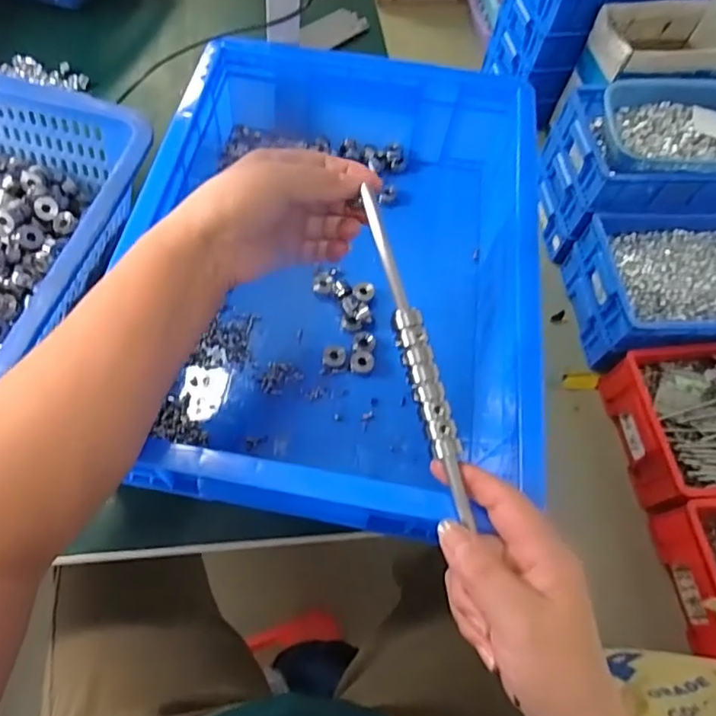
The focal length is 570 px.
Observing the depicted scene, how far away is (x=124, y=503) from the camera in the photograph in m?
0.421

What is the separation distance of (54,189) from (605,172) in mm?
1219

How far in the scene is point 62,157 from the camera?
0.495 metres

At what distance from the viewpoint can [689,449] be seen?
1.203 metres

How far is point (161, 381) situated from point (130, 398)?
0.88 inches

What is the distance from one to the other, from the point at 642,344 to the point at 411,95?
98.4 centimetres

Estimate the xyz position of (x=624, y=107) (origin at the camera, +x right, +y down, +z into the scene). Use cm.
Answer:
(64.9, -62.3, 144.5)

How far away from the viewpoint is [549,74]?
5.390ft

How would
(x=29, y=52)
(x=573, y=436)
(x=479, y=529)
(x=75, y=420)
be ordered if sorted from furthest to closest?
(x=573, y=436) → (x=29, y=52) → (x=479, y=529) → (x=75, y=420)

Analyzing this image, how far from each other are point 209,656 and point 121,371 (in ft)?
1.146

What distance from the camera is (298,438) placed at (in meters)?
0.456

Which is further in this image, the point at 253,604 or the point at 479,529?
the point at 253,604

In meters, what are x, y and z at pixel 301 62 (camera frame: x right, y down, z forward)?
(-0.057, -0.282, 0.522)

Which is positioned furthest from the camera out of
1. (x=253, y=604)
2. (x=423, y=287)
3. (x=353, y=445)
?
(x=253, y=604)

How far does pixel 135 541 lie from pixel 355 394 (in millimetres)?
203

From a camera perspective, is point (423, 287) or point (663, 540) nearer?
point (423, 287)

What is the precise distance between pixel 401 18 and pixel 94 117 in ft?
6.600

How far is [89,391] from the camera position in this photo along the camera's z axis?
0.949 ft

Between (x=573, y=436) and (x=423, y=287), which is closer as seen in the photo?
(x=423, y=287)

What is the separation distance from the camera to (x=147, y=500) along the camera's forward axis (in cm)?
42.4

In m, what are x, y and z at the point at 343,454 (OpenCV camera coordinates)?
(-0.014, 0.075, 0.452)

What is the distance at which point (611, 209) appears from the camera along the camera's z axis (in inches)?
55.11

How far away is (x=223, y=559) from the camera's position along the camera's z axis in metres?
1.163
